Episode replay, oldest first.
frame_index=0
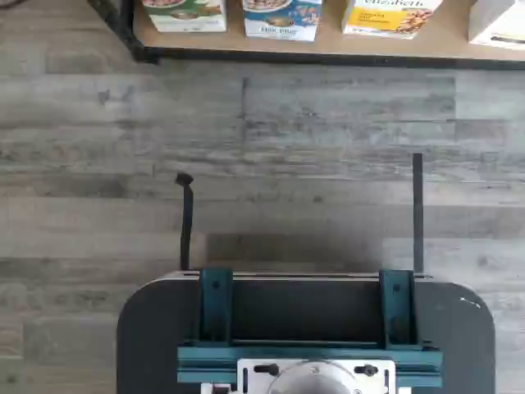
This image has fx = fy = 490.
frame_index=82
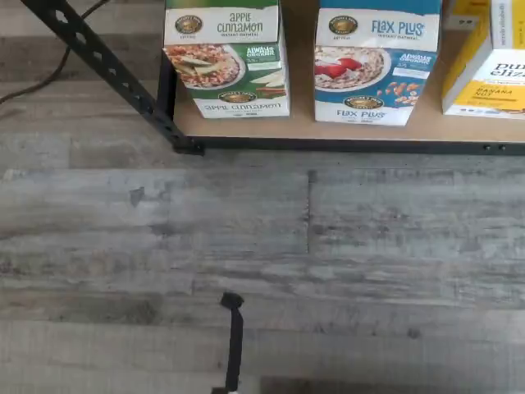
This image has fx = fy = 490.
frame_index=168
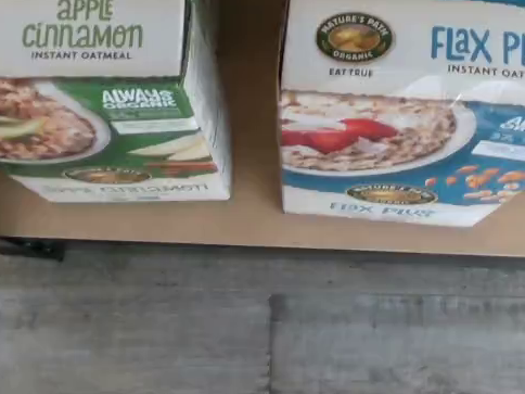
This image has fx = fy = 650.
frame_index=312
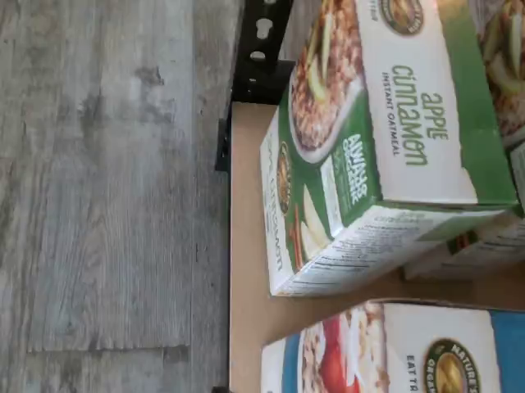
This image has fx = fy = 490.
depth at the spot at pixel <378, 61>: 0.216 m
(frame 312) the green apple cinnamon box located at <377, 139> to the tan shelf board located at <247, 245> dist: 0.204 m
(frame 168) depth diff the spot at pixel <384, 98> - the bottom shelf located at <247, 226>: -0.198 m
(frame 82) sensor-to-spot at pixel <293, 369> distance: 0.734 m
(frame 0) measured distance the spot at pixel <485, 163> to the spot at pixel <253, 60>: 0.516 m
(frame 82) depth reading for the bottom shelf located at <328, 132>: 0.703 m
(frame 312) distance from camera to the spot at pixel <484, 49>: 0.303 m
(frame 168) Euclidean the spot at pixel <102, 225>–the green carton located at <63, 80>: 0.208 m
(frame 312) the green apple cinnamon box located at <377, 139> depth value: 0.202 m
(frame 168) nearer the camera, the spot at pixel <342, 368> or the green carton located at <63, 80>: The green carton located at <63, 80>
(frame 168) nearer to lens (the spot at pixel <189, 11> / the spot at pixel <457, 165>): The spot at pixel <189, 11>
